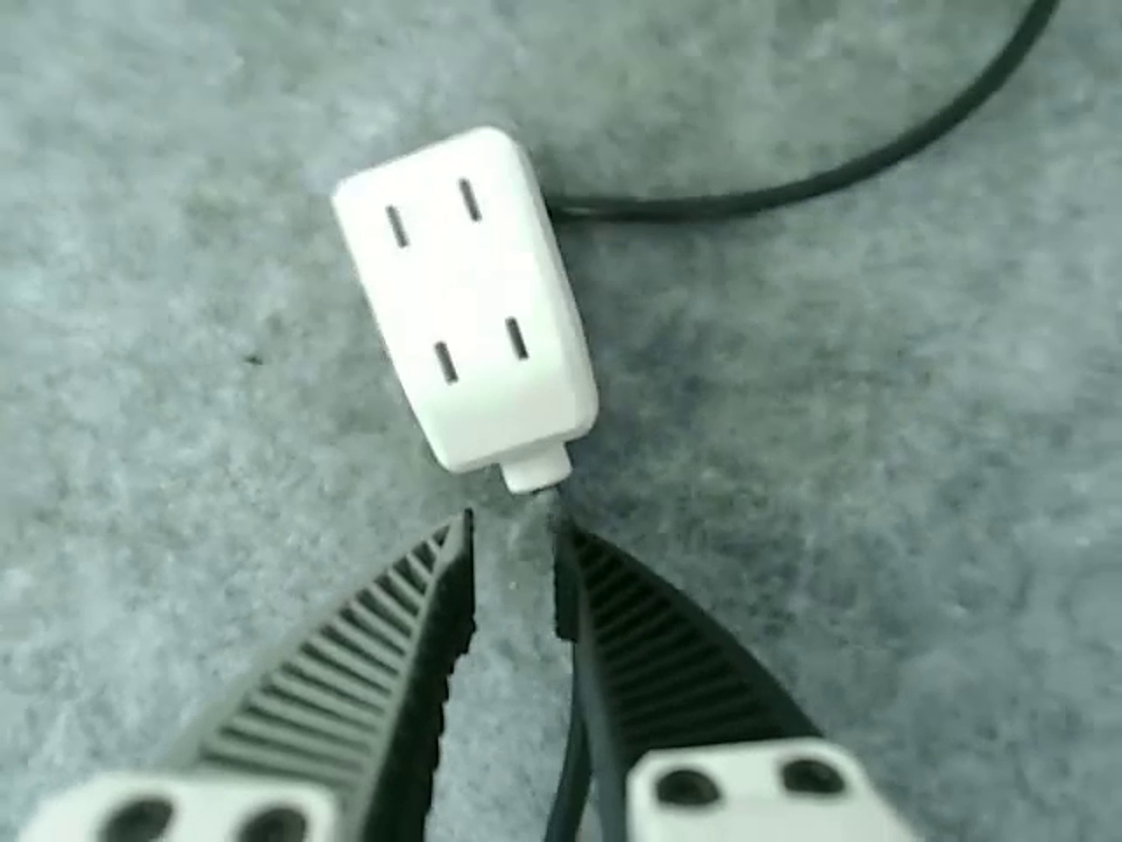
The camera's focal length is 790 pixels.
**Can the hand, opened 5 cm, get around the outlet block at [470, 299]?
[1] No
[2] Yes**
2

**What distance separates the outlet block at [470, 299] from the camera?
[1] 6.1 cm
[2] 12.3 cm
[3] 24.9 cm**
2

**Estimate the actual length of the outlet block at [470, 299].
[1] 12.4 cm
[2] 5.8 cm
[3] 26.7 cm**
2

